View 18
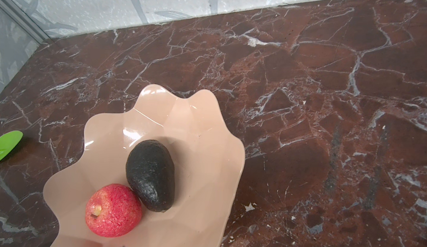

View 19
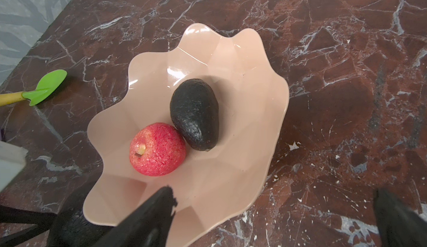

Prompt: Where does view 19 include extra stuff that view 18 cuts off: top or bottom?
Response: Bottom.

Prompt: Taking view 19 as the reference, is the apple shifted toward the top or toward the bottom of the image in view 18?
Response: Toward the bottom.

